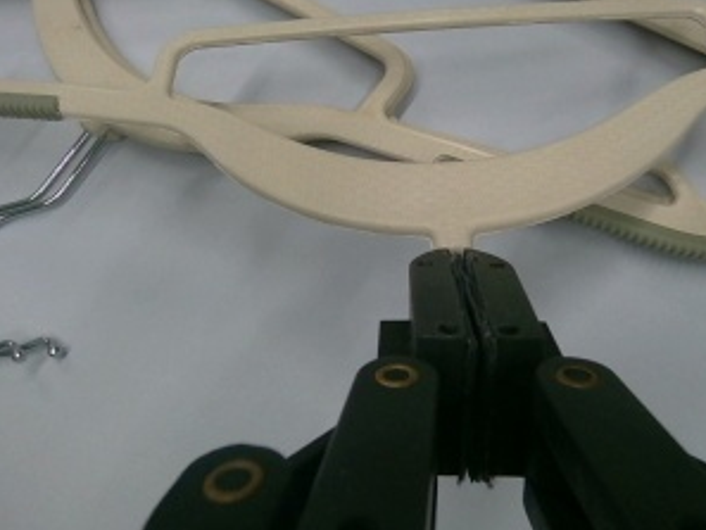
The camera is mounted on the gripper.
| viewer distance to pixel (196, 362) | 15.5cm |
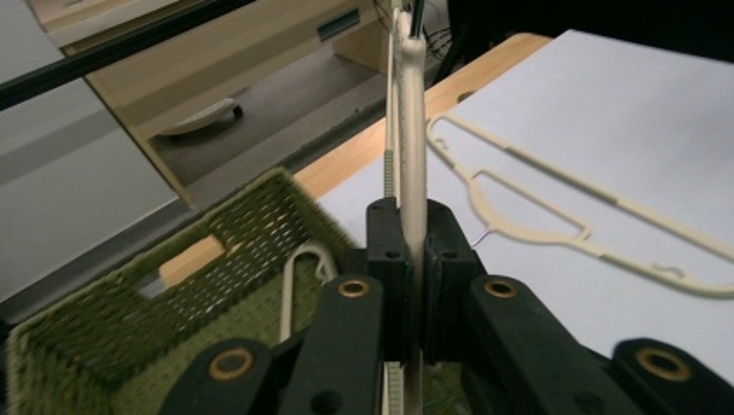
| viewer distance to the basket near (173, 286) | 36.2cm |
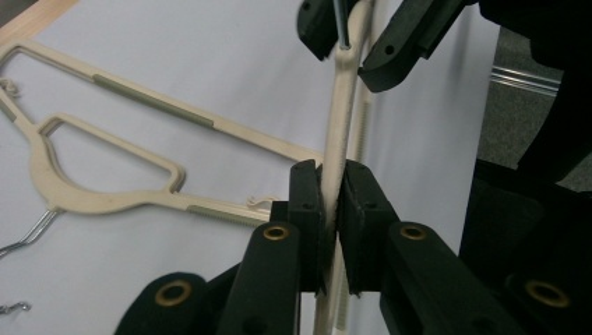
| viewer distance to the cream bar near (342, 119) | 8.9cm |
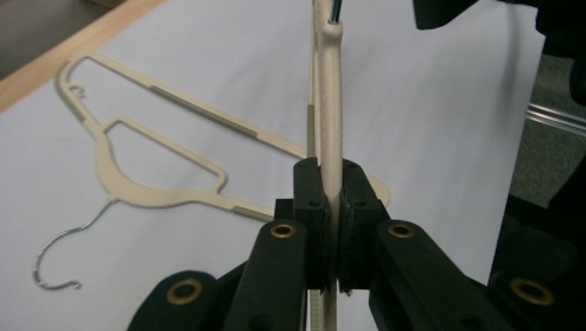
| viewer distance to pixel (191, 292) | 6.0cm |
